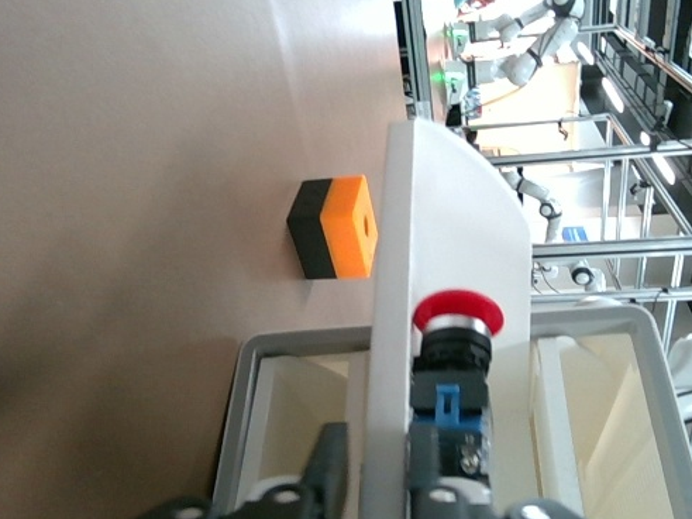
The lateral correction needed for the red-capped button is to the right.
